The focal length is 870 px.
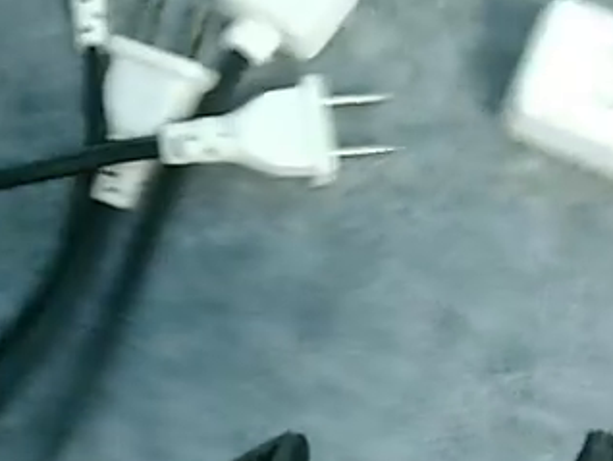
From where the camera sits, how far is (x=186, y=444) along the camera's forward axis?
204mm

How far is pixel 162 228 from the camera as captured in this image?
8.60 inches

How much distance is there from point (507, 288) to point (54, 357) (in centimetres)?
11.0

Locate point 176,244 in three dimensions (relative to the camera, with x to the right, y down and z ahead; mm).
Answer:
(-32, 3, 218)

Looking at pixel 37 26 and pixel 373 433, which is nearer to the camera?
pixel 373 433

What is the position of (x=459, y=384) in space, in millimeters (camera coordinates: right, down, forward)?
(37, 37, 203)

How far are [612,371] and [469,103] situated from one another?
77mm

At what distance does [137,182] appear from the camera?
0.217 meters

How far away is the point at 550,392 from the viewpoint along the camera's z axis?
7.93 inches

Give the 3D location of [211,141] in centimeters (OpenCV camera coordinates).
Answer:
(-2.2, -2.1, 20.8)

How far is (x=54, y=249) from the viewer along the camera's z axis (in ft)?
0.717

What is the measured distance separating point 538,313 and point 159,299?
0.093 m

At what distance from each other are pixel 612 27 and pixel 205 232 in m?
0.110

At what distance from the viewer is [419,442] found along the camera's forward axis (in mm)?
200

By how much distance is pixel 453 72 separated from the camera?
0.227m

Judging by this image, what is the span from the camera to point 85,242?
0.711ft

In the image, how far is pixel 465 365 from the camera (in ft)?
0.671

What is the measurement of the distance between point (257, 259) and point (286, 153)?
2.7cm

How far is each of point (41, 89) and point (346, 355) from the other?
10.2 centimetres
